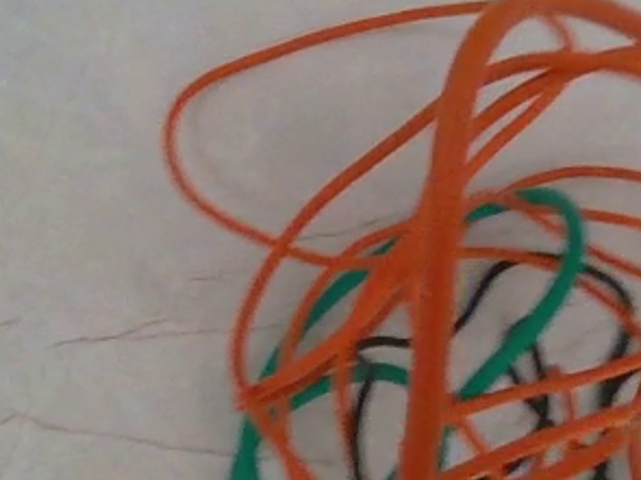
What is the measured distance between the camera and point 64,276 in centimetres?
15.3

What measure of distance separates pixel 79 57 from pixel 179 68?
0.017 metres

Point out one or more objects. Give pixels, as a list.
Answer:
- dark green cable (566, 268)

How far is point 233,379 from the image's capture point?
0.154 meters

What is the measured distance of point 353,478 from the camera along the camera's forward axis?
0.151 meters

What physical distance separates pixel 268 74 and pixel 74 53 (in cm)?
3.3

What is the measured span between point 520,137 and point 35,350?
94 mm

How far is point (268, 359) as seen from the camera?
6.03 inches

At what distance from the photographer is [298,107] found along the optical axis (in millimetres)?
149

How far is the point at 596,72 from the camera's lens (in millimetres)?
147

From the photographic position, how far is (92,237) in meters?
0.152

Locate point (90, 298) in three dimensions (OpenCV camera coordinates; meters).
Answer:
(-0.041, 0.011, 0.153)

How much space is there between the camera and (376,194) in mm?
150

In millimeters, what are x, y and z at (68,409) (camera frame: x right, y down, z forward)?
(-46, 31, 155)
